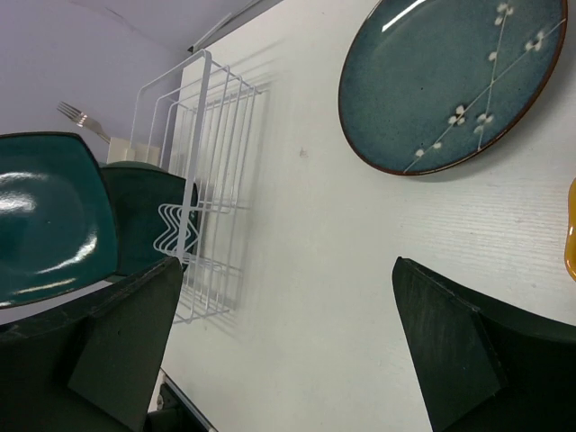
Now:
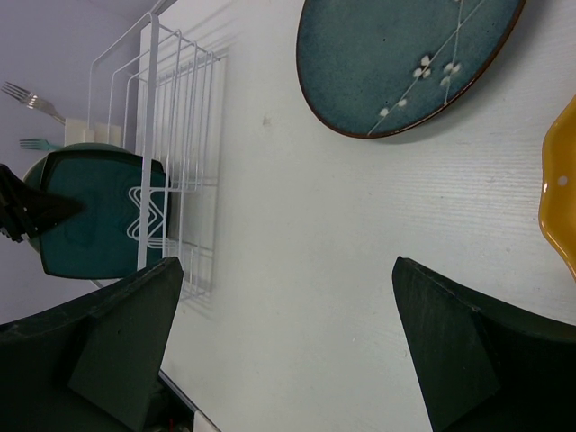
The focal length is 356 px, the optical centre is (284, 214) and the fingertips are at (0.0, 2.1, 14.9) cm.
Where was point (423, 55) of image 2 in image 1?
[457, 105]
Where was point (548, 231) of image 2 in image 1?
[573, 270]
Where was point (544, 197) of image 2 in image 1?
[570, 239]
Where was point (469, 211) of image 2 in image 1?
[497, 248]
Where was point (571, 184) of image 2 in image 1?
out of view
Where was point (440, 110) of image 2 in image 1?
[473, 154]
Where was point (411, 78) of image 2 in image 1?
[446, 124]
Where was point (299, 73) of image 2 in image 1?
[340, 111]
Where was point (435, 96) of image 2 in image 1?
[468, 142]
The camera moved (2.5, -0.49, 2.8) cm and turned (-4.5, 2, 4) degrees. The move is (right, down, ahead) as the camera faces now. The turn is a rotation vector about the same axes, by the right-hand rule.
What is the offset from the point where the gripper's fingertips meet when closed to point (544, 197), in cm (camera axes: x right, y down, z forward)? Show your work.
Match in image 1: (570, 239)
Lens distortion: small
Corrected for the turn = (570, 239) rotated by (4.5, -2, -4) degrees = (550, 192)
Shift in x = 550 - 544 = 6 px, too small to triangulate
Estimated depth ≈ 20.8 cm
Right of the camera ≈ 15.4 cm
Down from the camera ≈ -1.0 cm
From the fingertips = (right, down, depth) - fingertips = (15.4, -1.0, 20.8) - (0.0, 2.1, 14.9) = (15.4, -3.1, 5.9) cm
Between the fingers? no
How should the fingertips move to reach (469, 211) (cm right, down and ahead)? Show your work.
Match in image 1: (497, 248)
Lens distortion: small, but the shift is too small to rely on once the turn is undone
Estimated depth ≈ 26.0 cm
Right of the camera = (x - centre x) * depth / focal length = (469 - 284) * 26.0 / 356 = 13.5 cm
Down from the camera = (y - centre y) * depth / focal length = (211 - 214) * 26.0 / 356 = -0.2 cm
From the fingertips = (right, down, depth) - fingertips = (13.5, -0.2, 26.0) - (0.0, 2.1, 14.9) = (13.5, -2.3, 11.1) cm
Between the fingers? no
